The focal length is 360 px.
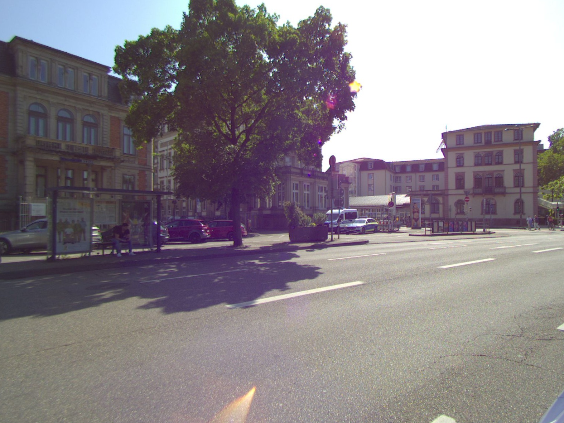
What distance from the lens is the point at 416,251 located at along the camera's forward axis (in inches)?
542

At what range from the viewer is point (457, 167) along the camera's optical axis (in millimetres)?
60346

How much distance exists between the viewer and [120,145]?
31528 mm

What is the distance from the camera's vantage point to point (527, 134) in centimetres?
5577

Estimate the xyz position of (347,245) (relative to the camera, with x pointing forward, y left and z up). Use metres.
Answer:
(16.89, -3.13, -1.57)

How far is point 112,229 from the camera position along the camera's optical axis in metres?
13.1

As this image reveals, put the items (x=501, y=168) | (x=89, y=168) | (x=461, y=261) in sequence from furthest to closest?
(x=501, y=168)
(x=89, y=168)
(x=461, y=261)

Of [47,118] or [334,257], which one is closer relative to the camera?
[334,257]

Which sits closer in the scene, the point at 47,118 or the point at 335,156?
the point at 335,156

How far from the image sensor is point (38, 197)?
80.9 ft

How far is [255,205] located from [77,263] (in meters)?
35.0

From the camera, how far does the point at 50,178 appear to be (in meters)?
27.1

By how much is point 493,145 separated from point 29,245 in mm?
63343

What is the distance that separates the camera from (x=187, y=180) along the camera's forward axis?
16313 mm

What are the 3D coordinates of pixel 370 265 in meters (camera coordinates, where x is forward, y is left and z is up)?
(10.00, -2.52, -1.46)

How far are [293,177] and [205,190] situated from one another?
85.6 ft

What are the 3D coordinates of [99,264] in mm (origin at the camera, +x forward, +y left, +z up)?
(10847, 5445, -1511)

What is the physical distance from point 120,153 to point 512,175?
2256 inches

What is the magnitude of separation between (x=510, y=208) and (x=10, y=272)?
212ft

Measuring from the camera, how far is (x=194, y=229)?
2287 cm

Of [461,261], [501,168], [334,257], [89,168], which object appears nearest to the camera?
[461,261]

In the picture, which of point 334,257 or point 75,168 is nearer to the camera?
point 334,257

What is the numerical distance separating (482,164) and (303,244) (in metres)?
54.0
